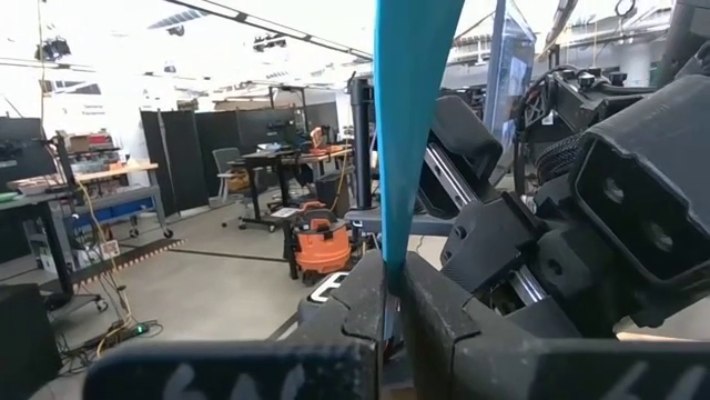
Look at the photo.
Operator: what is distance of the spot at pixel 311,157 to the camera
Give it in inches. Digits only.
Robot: 180.1
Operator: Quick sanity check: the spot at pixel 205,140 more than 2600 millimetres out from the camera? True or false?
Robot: true
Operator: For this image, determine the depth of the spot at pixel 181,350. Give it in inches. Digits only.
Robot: 1.4
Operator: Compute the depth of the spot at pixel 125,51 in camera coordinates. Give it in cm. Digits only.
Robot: 462.7
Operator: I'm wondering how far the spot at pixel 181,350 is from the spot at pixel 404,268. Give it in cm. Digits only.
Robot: 6.4
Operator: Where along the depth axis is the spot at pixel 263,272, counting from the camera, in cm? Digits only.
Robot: 321.5
